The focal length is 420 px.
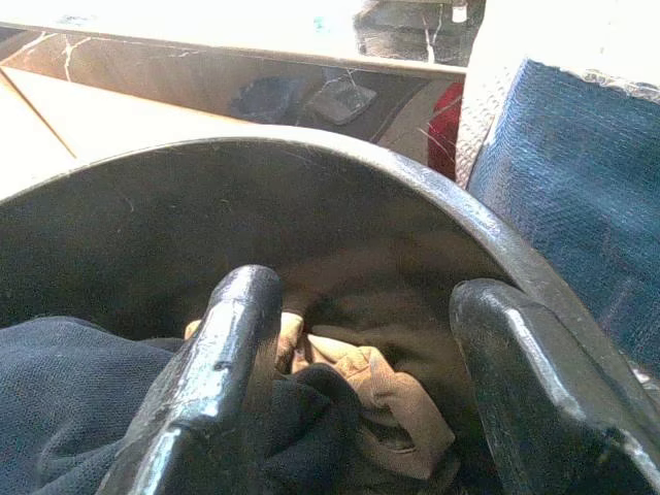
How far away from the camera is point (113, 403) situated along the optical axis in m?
0.136

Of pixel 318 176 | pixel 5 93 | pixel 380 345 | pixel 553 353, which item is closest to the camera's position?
pixel 553 353

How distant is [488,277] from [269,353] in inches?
2.35

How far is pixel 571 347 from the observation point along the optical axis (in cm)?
6.6

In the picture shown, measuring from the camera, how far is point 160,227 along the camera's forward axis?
21.7 centimetres

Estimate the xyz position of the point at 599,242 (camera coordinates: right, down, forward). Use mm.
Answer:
(130, -2, 205)

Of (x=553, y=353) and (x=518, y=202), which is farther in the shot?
(x=518, y=202)

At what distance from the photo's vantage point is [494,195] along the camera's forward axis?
10.41 inches

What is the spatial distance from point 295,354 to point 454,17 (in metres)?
0.322

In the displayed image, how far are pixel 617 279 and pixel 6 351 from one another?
0.267 m

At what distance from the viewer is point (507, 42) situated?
20.4 cm

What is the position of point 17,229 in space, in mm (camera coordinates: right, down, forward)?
(-155, -8, 203)

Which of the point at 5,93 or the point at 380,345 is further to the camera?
the point at 5,93

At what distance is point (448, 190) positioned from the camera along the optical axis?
0.128m

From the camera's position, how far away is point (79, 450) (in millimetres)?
128

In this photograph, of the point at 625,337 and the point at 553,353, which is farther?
the point at 625,337

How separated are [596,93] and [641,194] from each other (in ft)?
0.154

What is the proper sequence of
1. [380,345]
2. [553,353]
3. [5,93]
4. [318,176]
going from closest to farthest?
[553,353], [318,176], [380,345], [5,93]

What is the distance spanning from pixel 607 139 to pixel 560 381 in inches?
5.72

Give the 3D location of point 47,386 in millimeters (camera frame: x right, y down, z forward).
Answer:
(-94, 46, 136)

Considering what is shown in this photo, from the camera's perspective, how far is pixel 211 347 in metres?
0.066

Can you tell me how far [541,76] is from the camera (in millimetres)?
182

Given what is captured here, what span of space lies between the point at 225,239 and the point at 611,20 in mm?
185
